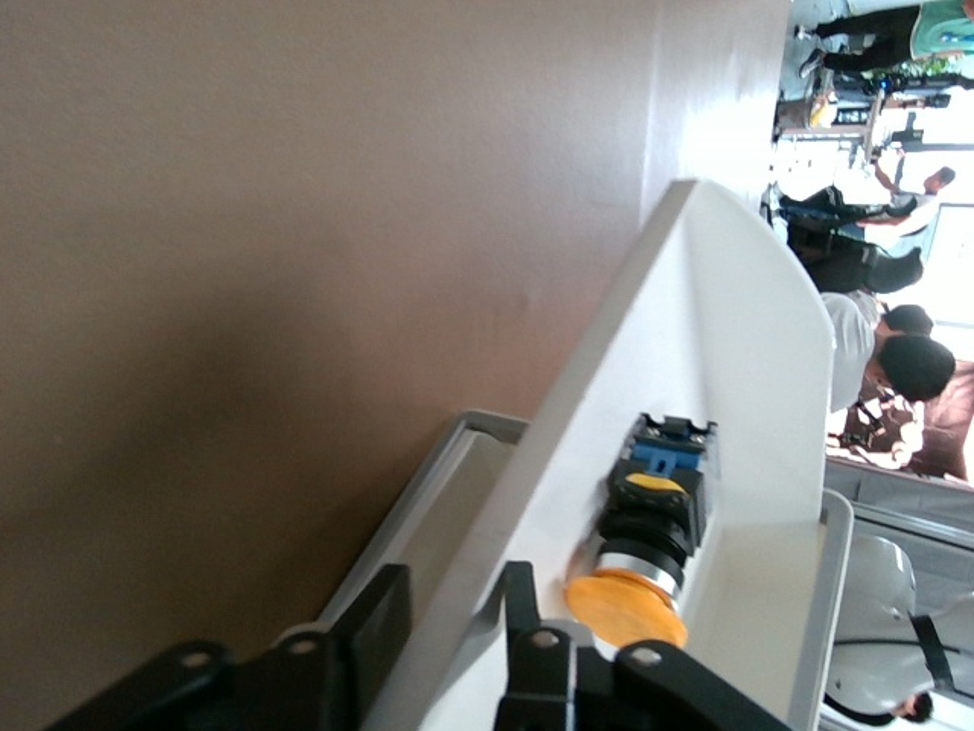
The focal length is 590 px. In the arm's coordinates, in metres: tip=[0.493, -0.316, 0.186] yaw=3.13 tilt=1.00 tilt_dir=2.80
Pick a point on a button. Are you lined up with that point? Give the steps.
Button: at (647, 532)
Where the gripper would land if lowered vertically: (117, 430)
Error right in the image ~ 0.062 m
Error up in the image ~ -0.004 m
Image right, in the arm's axes = (cos(yaw), sin(yaw)) = (cos(3.13), sin(3.13)) = (-1.000, 0.012)
Image up, in the arm's axes = (-sin(yaw), cos(yaw)) = (-0.012, -1.000)
Move = error right * image right + error up * image up = 0.062 * (-1.000, 0.012) + (-0.004) * (-0.012, -1.000) = (-0.062, 0.005) m
Goal = tip + move = (0.493, -0.316) + (-0.062, 0.005) = (0.431, -0.311) m
Length of the move = sqrt((-0.062)**2 + 0.005**2) = 0.062 m
Lined up (within 0.02 m)? 0.062 >= 0.02, so no
